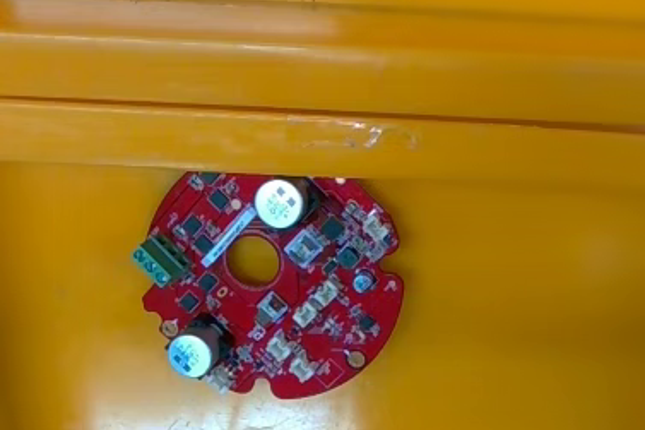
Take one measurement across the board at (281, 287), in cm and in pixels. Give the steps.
True size ≈ 8.5 cm
Edge pixels: (151, 281), (402, 293)
Size in the image = √((402 - 151)² + (293 - 281)²) = 251 px
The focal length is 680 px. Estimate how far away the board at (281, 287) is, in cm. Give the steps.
Depth = focal length · true size / size in the image = 680 · 8.5 / 251 = 23.0 cm
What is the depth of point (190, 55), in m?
0.153
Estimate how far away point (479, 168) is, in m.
0.163
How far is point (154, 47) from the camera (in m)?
0.152
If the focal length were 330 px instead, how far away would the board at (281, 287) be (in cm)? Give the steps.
Depth = focal length · true size / size in the image = 330 · 8.5 / 251 = 11.2 cm
